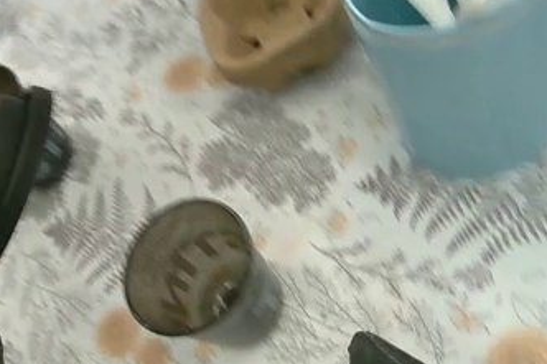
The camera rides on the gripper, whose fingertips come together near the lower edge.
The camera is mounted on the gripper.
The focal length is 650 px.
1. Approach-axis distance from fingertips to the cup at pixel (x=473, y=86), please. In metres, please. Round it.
About 0.21 m.
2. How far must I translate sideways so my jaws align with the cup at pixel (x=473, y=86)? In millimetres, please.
Right 153 mm.
